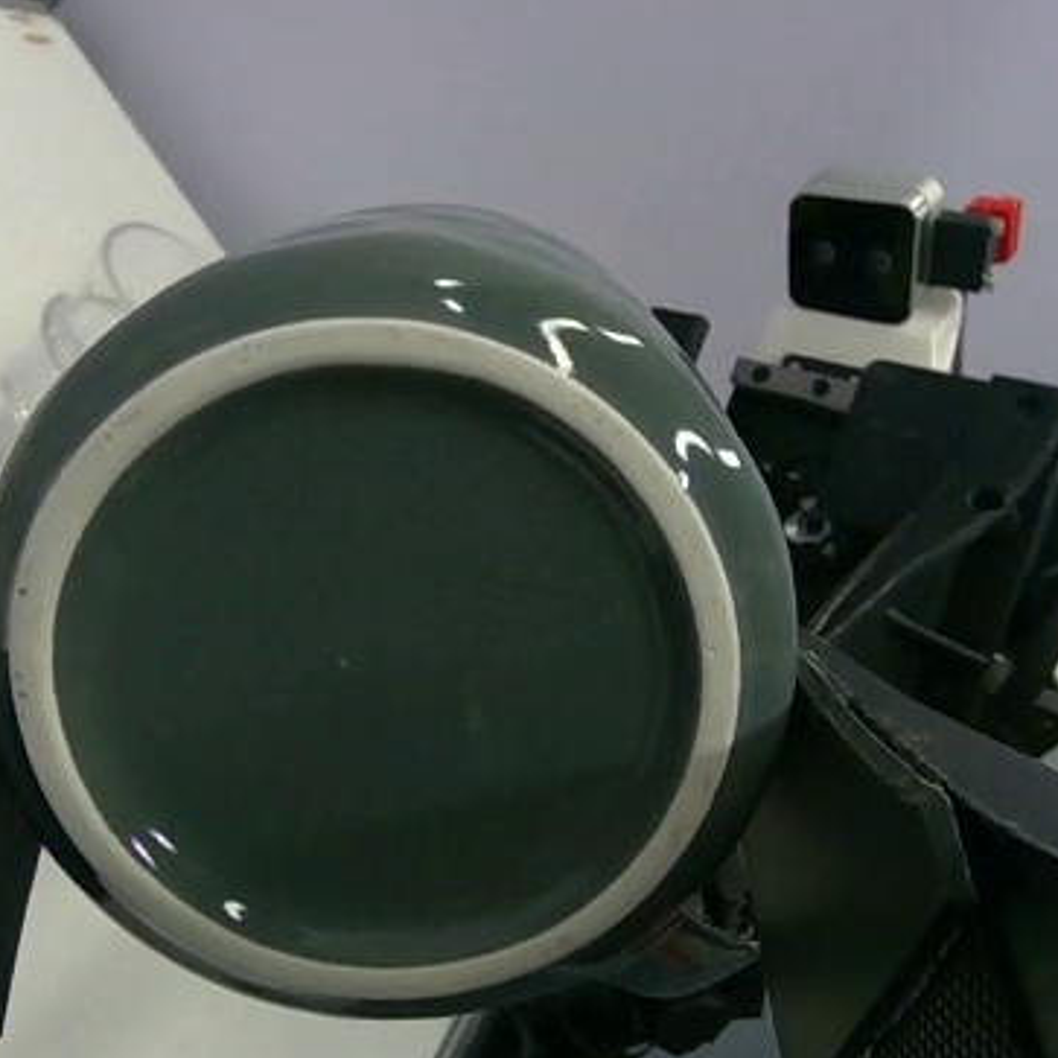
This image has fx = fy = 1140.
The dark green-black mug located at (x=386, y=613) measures 7.6 cm across.
